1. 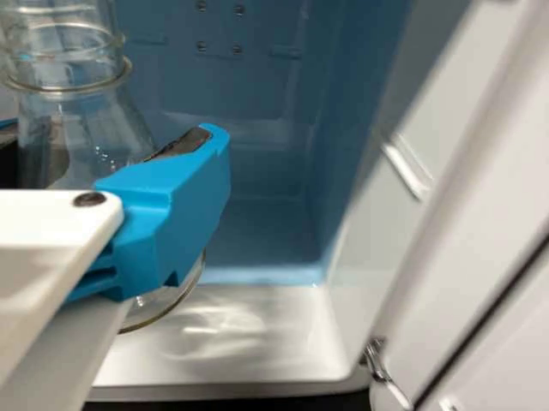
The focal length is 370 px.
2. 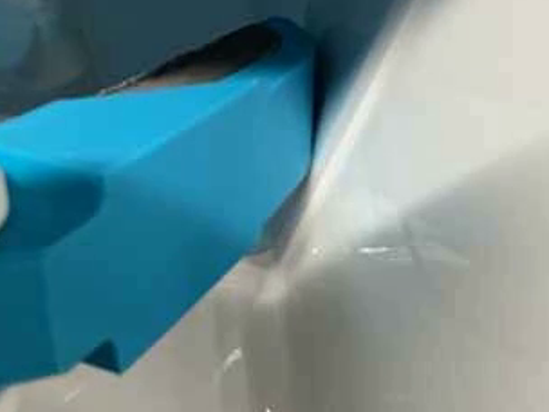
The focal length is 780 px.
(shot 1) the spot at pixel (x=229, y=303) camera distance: 12.3 in
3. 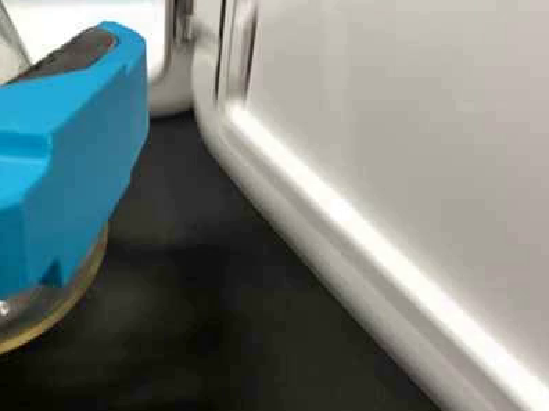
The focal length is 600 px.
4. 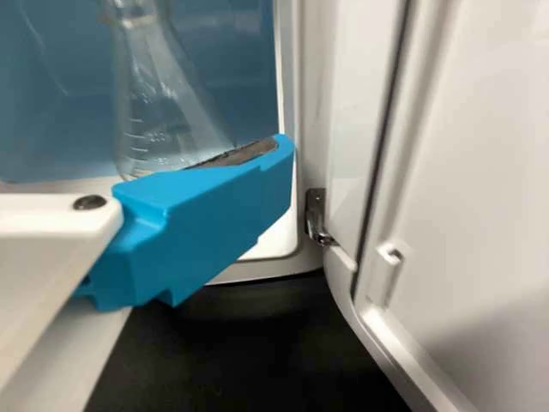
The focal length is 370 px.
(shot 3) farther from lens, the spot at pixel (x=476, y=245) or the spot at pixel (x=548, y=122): the spot at pixel (x=476, y=245)
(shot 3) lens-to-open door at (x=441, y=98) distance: 6.9 in
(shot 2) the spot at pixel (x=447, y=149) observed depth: 4.7 in
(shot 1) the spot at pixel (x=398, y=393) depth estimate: 9.3 in
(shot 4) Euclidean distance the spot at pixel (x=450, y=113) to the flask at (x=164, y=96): 11.7 in
